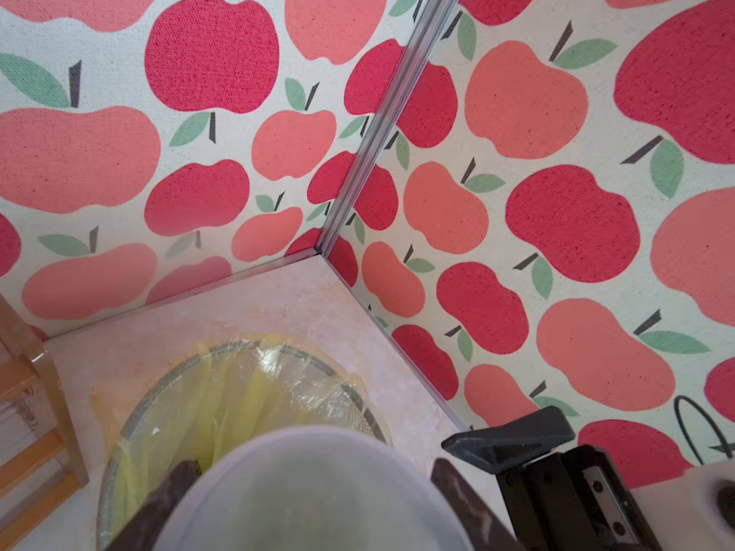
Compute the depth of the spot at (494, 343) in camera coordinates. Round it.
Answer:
0.72m
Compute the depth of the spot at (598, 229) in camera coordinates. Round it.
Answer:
0.58m
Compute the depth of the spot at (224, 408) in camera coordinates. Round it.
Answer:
0.33m
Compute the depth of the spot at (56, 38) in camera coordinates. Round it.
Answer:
0.29m
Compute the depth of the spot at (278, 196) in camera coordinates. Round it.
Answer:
0.68m
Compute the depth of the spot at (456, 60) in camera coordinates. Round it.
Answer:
0.64m
